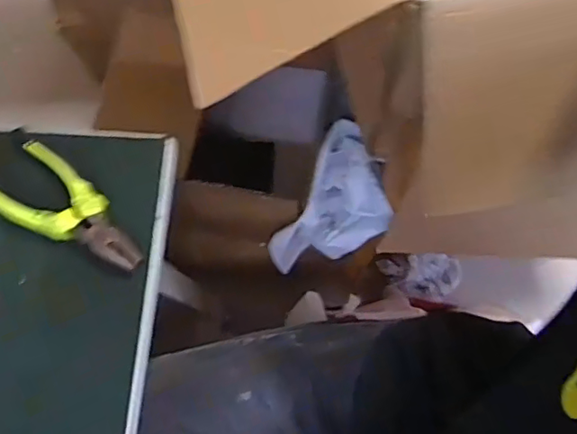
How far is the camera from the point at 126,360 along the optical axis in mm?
443

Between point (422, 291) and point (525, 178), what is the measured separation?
2.222 ft

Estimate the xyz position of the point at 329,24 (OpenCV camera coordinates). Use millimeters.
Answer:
(30, -140, 405)

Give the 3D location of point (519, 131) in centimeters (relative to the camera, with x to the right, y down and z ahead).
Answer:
(19.0, -7.0, 44.5)

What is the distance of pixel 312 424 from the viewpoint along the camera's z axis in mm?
539

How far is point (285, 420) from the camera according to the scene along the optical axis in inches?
21.88

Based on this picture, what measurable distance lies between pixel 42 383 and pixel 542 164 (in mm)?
445

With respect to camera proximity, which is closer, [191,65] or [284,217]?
[191,65]

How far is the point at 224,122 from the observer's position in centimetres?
92.2

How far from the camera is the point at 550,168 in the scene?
468 mm

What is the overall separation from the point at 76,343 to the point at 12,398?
6.4 cm

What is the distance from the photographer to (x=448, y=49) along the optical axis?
0.40 metres

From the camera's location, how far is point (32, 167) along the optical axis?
1.570 ft

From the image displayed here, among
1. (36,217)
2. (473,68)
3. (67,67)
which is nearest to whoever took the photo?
(473,68)

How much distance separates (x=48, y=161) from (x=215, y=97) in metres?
0.15

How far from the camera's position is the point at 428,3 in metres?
0.38

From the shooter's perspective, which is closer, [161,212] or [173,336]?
[161,212]

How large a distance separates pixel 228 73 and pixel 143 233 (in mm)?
144

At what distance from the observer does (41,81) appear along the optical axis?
1.55 meters

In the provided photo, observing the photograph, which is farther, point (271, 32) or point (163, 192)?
point (163, 192)

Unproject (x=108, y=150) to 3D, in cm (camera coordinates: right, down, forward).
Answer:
(-14.9, -5.5, 48.0)

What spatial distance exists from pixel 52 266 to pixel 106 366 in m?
0.09

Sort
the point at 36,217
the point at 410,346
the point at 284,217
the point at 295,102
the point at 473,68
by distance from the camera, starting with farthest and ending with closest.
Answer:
the point at 295,102, the point at 284,217, the point at 410,346, the point at 36,217, the point at 473,68
